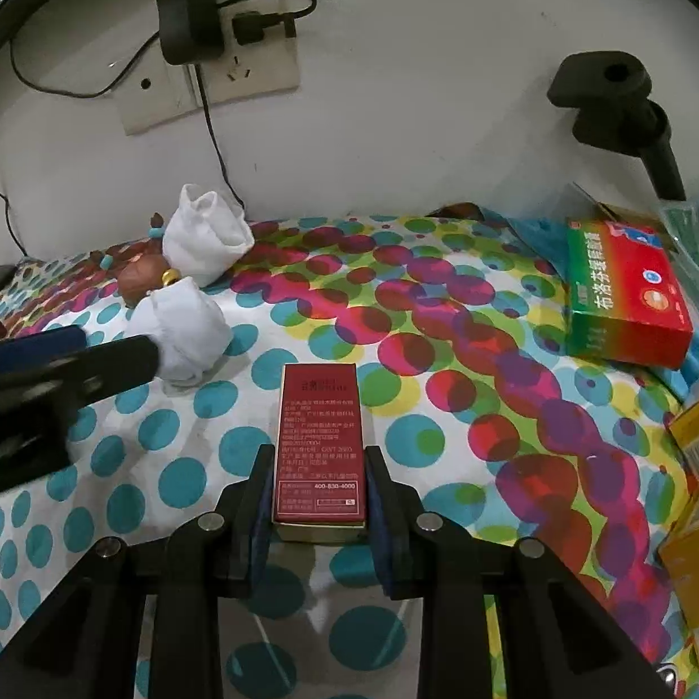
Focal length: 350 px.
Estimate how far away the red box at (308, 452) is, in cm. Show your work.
Real size: about 2.6 cm
Endpoints: (275, 452), (363, 452)
Apparent size = 363 - 275 = 88 px
Distance from the camera = focal length * real size / apparent size = 350 * 2.6 / 88 = 10.3 cm
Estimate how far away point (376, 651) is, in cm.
8.5
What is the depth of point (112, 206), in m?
0.30
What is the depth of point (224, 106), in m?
0.22
